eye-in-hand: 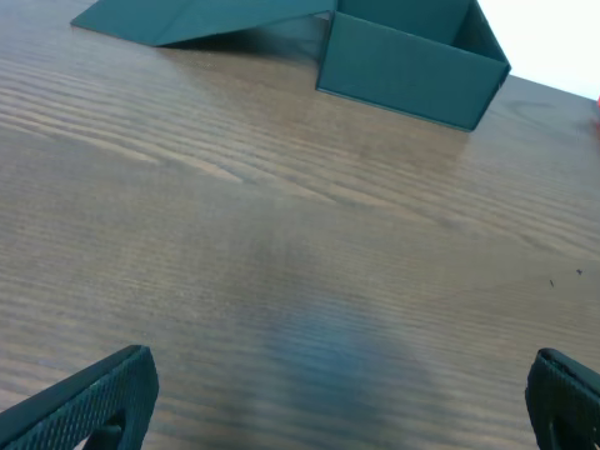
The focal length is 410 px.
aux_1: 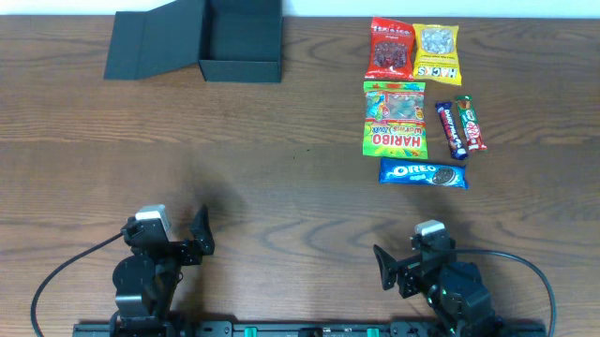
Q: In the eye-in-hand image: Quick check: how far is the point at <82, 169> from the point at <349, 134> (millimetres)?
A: It comes to 222 mm.
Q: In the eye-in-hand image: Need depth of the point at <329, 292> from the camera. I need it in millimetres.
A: 265 mm from the camera.
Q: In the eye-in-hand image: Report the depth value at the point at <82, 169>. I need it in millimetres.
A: It's 292 mm away.
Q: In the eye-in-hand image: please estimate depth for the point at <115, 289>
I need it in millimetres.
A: Around 240 mm.
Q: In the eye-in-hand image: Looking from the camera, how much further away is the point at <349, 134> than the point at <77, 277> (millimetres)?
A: About 144 mm.
